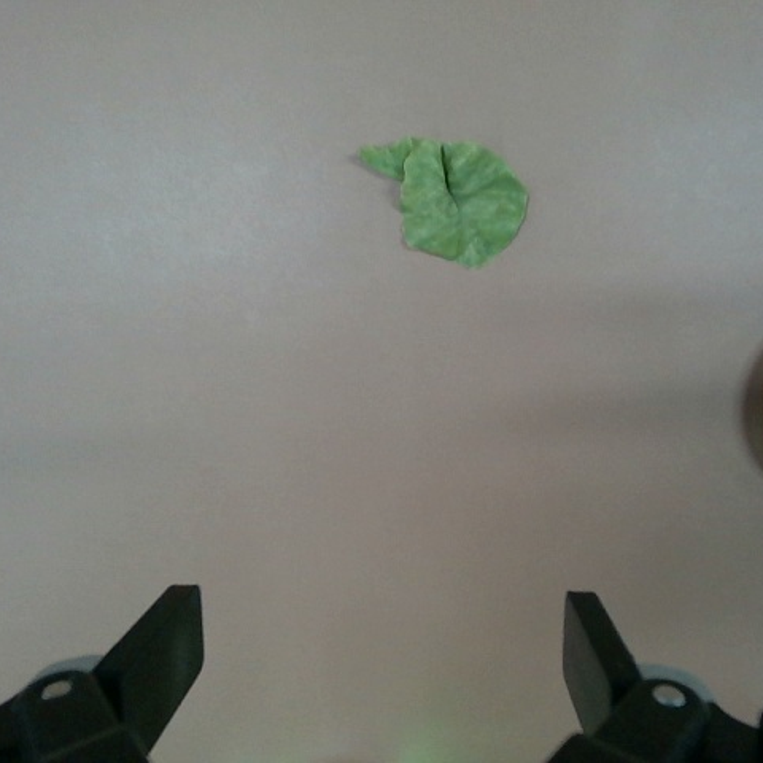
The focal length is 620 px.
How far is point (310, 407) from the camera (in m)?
0.581
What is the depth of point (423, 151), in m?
0.515
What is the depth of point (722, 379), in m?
0.575
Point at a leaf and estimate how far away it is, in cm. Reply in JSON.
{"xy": [461, 197], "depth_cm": 53.3}
